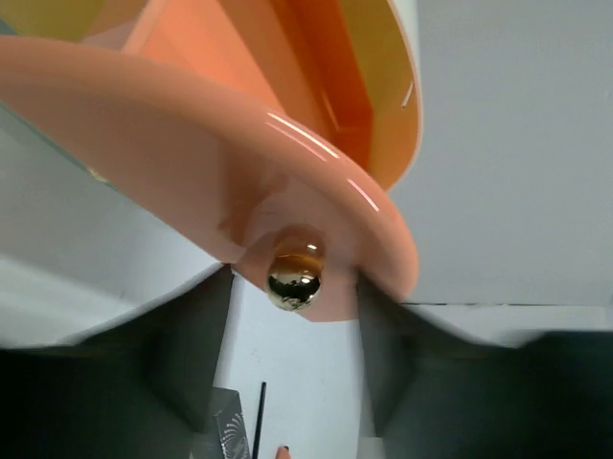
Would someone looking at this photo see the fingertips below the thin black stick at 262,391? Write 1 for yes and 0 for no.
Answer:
0.
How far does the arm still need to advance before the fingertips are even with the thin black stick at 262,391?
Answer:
Something like 76 millimeters.
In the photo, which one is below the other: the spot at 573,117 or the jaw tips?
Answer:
The jaw tips appear below the spot at 573,117 in the photo.
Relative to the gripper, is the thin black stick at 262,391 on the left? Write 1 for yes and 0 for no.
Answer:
1
